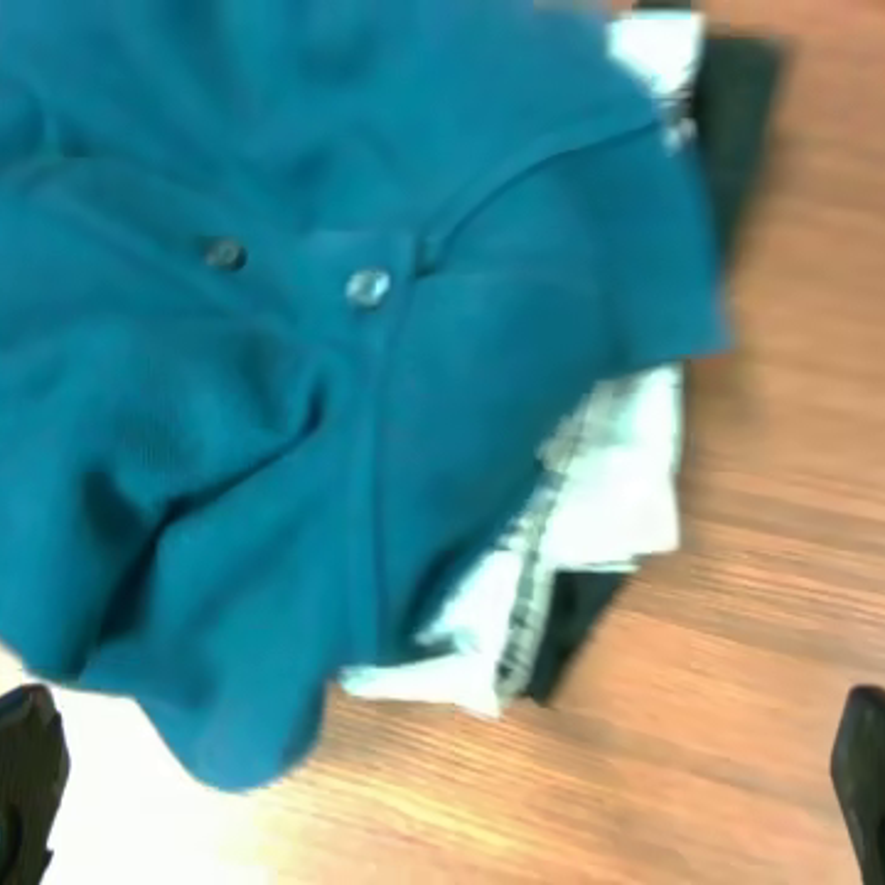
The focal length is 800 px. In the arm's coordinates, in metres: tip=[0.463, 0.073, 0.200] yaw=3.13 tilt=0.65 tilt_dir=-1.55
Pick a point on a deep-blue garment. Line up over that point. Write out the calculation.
Deep-blue garment: at (234, 369)
Spot straight below the gripper: (461, 654)
Error right in the picture: about -0.060 m
Error up in the picture: about 0.073 m
Picture right, in the arm's axes = (cos(yaw), sin(yaw)) = (cos(3.13), sin(3.13)) = (-1.000, 0.012)
Picture up, in the arm's axes = (-sin(yaw), cos(yaw)) = (-0.012, -1.000)
Move = error right * picture right + error up * picture up = -0.060 * (-1.000, 0.012) + 0.073 * (-0.012, -1.000) = (0.059, -0.074) m
Goal = tip + move = (0.463, 0.073) + (0.059, -0.074) = (0.522, -0.001) m
Distance to move = sqrt(0.059^2 + (-0.074)^2) = 0.095 m
Lined up before moving (within 0.02 m)? 0.095 >= 0.02, so no
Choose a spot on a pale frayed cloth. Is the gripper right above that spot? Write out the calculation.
Pale frayed cloth: at (615, 480)
Spot straight below the gripper: (461, 654)
Error right in the picture: about 0.046 m
Error up in the picture: about 0.052 m
Picture right, in the arm's axes = (cos(yaw), sin(yaw)) = (cos(3.13), sin(3.13)) = (-1.000, 0.012)
Picture up, in the arm's axes = (-sin(yaw), cos(yaw)) = (-0.012, -1.000)
Move = error right * picture right + error up * picture up = 0.046 * (-1.000, 0.012) + 0.052 * (-0.012, -1.000) = (-0.047, -0.051) m
Goal = tip + move = (0.463, 0.073) + (-0.047, -0.051) = (0.416, 0.022) m
Distance to move = sqrt((-0.047)^2 + (-0.051)^2) = 0.069 m
Lined up (within 0.02 m)? 0.069 >= 0.02, so no
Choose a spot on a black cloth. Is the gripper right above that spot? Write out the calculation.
Black cloth: at (736, 99)
Spot straight below the gripper: (461, 654)
Error right in the picture: about 0.095 m
Error up in the picture: about 0.189 m
Picture right, in the arm's axes = (cos(yaw), sin(yaw)) = (cos(3.13), sin(3.13)) = (-1.000, 0.012)
Picture up, in the arm's axes = (-sin(yaw), cos(yaw)) = (-0.012, -1.000)
Move = error right * picture right + error up * picture up = 0.095 * (-1.000, 0.012) + 0.189 * (-0.012, -1.000) = (-0.097, -0.188) m
Goal = tip + move = (0.463, 0.073) + (-0.097, -0.188) = (0.366, -0.115) m
Distance to move = sqrt((-0.097)^2 + (-0.188)^2) = 0.212 m
Lined up (within 0.02 m)? 0.212 >= 0.02, so no
